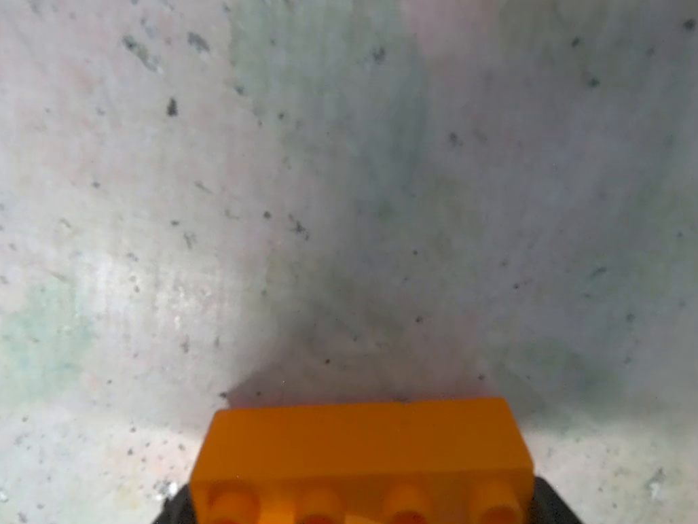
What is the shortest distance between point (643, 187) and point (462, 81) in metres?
0.040

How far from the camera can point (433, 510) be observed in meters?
0.086

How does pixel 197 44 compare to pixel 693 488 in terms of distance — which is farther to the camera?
pixel 693 488

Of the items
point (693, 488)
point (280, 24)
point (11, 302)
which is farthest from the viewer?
point (693, 488)

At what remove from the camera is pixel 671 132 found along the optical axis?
8.2 centimetres

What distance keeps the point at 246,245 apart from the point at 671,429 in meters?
0.105

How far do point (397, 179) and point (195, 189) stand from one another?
0.038m

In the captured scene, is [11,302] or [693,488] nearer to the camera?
[11,302]

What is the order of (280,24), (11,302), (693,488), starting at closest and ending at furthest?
(280,24)
(11,302)
(693,488)

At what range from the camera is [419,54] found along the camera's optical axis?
0.252ft

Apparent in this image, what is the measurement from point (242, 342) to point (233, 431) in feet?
0.055

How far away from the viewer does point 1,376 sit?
0.103m

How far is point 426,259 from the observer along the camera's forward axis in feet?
0.301

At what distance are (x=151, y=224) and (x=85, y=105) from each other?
0.075 ft

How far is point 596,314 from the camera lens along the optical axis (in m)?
0.097

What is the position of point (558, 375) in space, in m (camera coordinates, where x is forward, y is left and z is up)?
(0.103, -0.046, -0.023)

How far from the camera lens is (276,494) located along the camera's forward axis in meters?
0.085

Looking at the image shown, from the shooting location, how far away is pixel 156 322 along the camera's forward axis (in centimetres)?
9.8

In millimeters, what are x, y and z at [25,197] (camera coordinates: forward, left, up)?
(87, 62, 12)

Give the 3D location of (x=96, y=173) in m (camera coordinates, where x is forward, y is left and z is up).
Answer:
(0.085, 0.047, 0.016)

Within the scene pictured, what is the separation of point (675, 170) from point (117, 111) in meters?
0.103

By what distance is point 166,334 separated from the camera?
0.099 metres

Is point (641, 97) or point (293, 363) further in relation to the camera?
point (293, 363)
